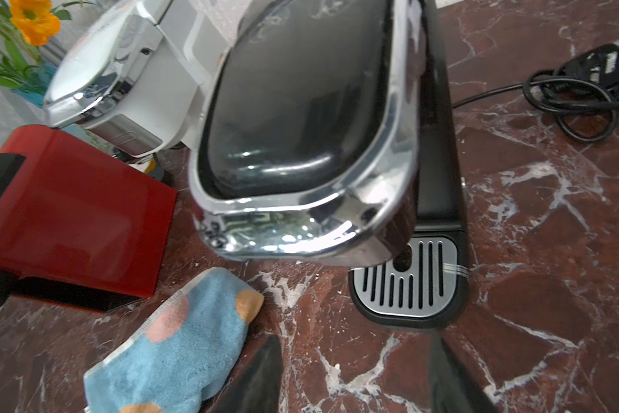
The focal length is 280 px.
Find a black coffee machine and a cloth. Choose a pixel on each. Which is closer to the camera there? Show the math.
Black coffee machine: at (326, 179), depth ≈ 8.4 cm
Cloth: at (146, 389), depth ≈ 24.3 cm
Compare the depths: 8.4 < 24.3
Closer to the camera: black coffee machine
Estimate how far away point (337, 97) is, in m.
0.093
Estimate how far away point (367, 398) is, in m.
0.252
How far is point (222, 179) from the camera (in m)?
0.103
